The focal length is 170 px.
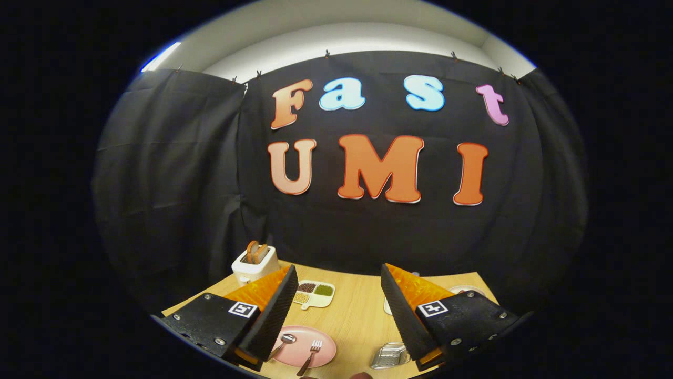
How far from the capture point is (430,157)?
638 mm

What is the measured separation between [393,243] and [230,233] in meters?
0.957

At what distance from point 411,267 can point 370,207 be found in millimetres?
395

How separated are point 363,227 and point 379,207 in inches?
5.08

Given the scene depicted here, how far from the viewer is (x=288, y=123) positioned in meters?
0.849

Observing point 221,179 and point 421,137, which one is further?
point 221,179

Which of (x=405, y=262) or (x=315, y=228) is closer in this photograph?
(x=405, y=262)

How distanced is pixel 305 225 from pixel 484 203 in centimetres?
89.4

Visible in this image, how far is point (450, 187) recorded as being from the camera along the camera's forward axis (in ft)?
2.048

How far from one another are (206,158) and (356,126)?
2.932 feet

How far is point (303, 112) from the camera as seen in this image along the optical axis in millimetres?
811

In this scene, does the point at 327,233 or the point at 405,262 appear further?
the point at 327,233

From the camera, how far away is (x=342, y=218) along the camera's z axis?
2.632 feet

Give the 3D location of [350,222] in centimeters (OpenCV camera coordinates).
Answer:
(4.3, 14.0, 79.1)

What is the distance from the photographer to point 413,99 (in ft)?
2.055

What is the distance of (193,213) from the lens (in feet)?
2.417

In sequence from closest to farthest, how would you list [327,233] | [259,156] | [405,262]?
[405,262]
[327,233]
[259,156]

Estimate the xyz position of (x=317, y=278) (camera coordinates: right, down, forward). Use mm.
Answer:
(-100, 404, 659)

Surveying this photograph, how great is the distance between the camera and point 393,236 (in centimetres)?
72.8

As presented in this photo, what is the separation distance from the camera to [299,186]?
2.838ft

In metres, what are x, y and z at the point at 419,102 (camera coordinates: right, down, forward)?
(0.357, -0.491, 0.620)

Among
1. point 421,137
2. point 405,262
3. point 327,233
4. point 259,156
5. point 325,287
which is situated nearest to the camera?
point 325,287

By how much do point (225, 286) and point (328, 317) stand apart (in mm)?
451
